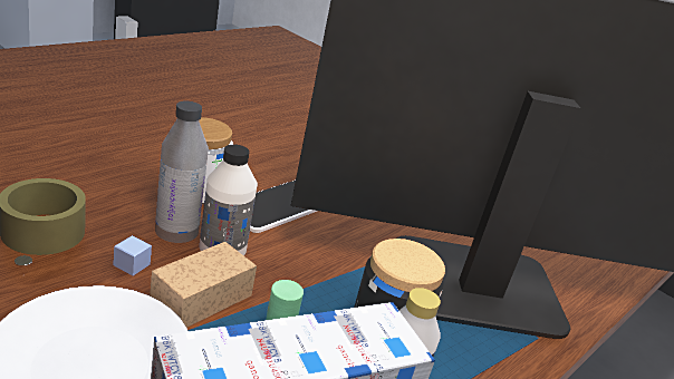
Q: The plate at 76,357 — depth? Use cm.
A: Estimated at 63.8 centimetres.
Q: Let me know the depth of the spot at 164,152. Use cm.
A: That's 78.4 centimetres.
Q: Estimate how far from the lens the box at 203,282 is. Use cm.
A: Somewhere near 71.0 centimetres.
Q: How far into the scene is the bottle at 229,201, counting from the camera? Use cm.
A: About 78.0 centimetres.
